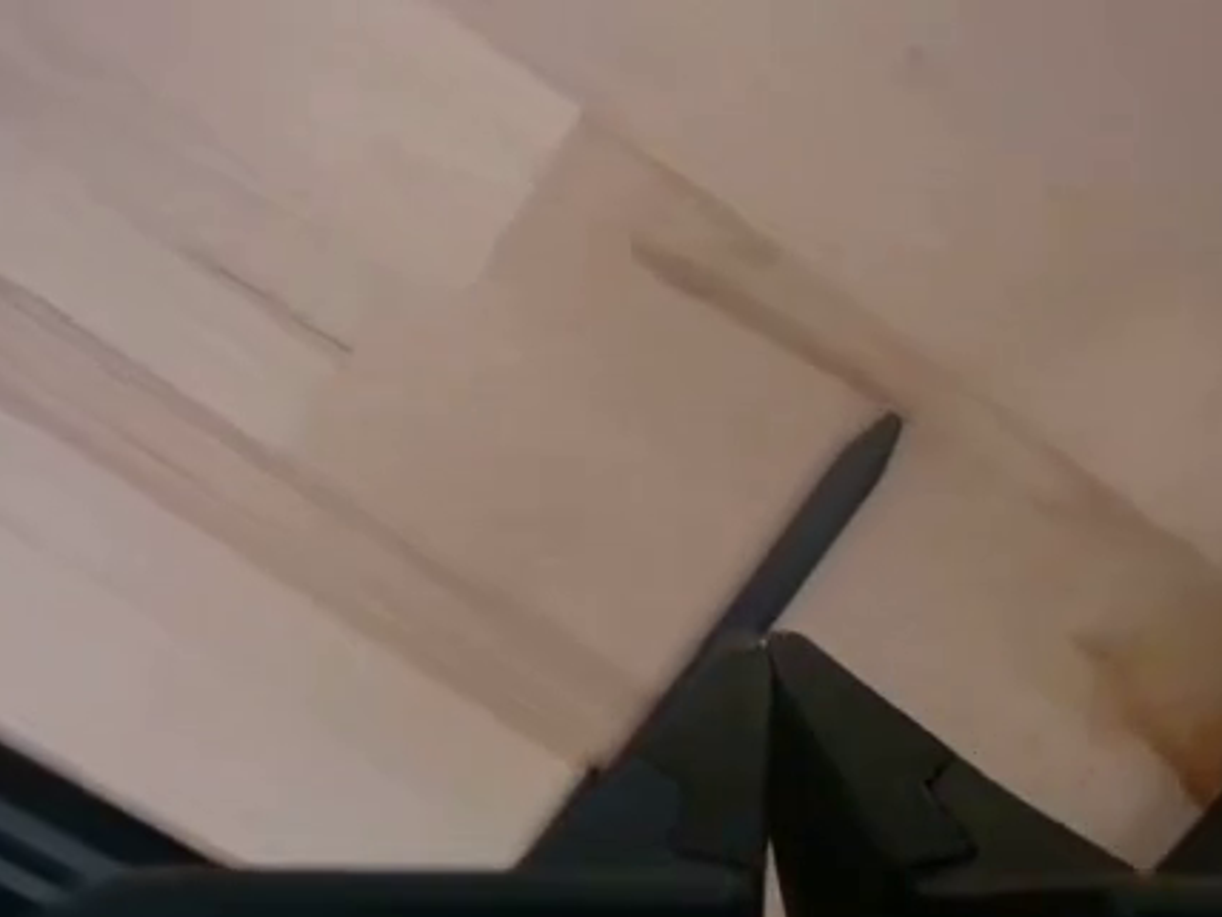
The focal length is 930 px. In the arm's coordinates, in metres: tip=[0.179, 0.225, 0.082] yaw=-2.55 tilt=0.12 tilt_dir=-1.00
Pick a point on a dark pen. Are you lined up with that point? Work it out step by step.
Dark pen: pixel (817, 521)
Spot straight below the gripper: (722, 491)
Error right in the picture: about 0.022 m
Error up in the picture: about -0.006 m
Picture right, in the arm's axes = (cos(yaw), sin(yaw)) = (cos(-2.55), sin(-2.55)) = (-0.830, -0.558)
Picture up, in the arm's axes = (-sin(yaw), cos(yaw)) = (0.558, -0.830)
Move = error right * picture right + error up * picture up = 0.022 * (-0.830, -0.558) + (-0.006) * (0.558, -0.830) = (-0.022, -0.007) m
Target = tip + move = (0.179, 0.225) + (-0.022, -0.007) = (0.157, 0.218) m
Distance to move = sqrt((-0.022)^2 + (-0.007)^2) = 0.023 m
Lined up (within 0.02 m)? 0.023 >= 0.02, so no
